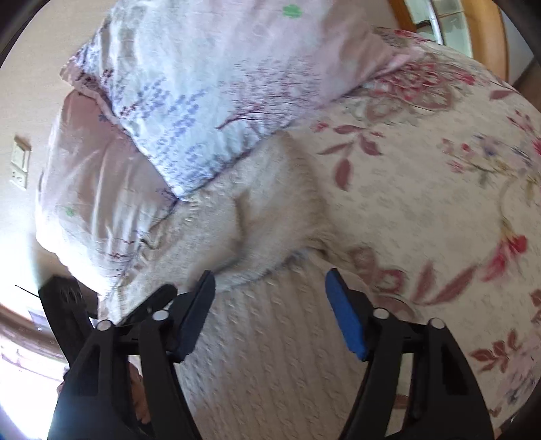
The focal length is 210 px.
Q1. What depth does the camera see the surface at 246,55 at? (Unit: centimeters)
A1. 17.7 cm

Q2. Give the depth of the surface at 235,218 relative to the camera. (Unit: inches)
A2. 9.2 in

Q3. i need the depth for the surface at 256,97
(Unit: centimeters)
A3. 20.9 cm

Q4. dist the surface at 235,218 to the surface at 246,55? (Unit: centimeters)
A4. 19.0 cm

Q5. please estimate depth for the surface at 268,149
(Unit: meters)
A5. 0.228 m

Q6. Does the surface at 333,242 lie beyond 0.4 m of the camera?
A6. no

